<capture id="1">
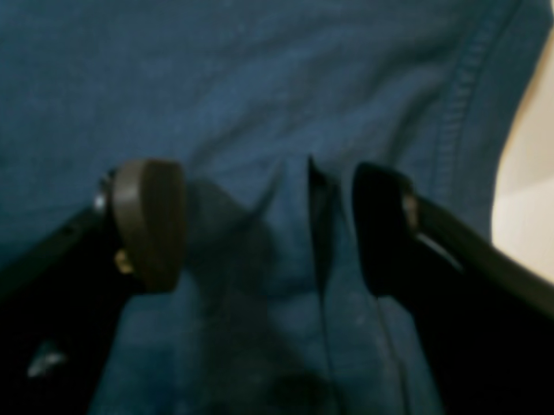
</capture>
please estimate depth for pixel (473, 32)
Pixel (473, 32) appears at a camera distance of 133 mm.

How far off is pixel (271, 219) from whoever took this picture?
From the lens, pixel (271, 219) is about 106 mm away.

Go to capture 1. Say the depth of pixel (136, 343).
Seen from the camera, pixel (136, 343) lies at a depth of 102 mm.

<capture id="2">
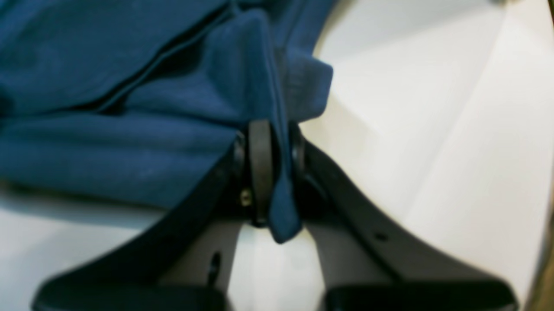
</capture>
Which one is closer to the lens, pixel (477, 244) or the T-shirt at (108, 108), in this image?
Between pixel (477, 244) and the T-shirt at (108, 108), the one that comes first in depth is the T-shirt at (108, 108).

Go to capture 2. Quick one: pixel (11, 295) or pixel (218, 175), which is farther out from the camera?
Out of pixel (218, 175) and pixel (11, 295), the one further from the camera is pixel (11, 295).

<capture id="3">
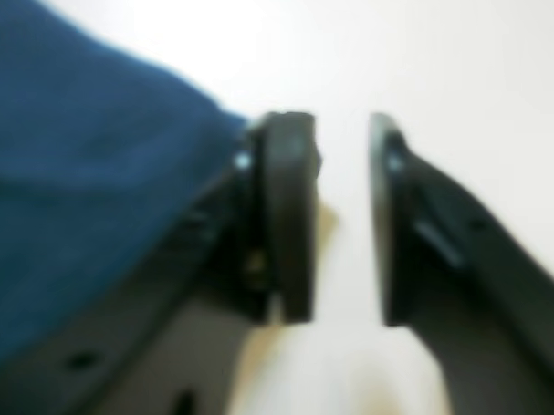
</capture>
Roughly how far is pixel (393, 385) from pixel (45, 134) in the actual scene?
The distance separating pixel (393, 385) and pixel (45, 134) is roughly 145 mm.

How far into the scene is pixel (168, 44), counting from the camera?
Pixel (168, 44) is at a depth of 210 mm.

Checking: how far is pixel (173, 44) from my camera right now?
The distance from the camera to pixel (173, 44) comes out to 210 mm.

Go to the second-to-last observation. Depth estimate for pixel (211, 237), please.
From the lens, pixel (211, 237) is about 66 mm away.

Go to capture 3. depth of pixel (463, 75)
The scene depth at pixel (463, 75) is 201 mm.

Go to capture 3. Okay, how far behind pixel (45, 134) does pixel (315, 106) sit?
The difference in camera distance, pixel (315, 106) minus pixel (45, 134), is 29 mm.

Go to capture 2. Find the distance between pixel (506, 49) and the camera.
The scene depth at pixel (506, 49) is 183 mm.

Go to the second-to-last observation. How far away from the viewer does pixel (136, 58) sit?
The picture puts pixel (136, 58) at a depth of 133 mm.

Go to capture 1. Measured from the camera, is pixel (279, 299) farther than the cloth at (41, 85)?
no

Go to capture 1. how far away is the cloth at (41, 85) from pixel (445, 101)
Measured in 3D, the distance from pixel (445, 101) to the cloth at (41, 85) is 170 mm.

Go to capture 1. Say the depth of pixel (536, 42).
The camera sees pixel (536, 42) at a depth of 134 mm.

